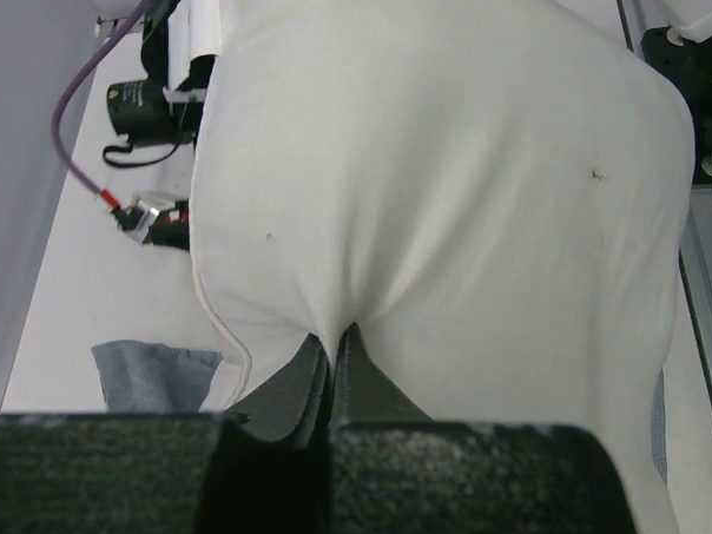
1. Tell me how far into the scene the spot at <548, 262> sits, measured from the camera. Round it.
19 cm.
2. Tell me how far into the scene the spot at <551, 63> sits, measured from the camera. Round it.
20 cm.
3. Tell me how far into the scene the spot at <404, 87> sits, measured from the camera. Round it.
17 cm.
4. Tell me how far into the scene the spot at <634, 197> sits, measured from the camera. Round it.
22 cm.
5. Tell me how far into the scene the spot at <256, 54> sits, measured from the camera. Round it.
17 cm.
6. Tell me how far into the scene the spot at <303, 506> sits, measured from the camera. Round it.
6 cm.
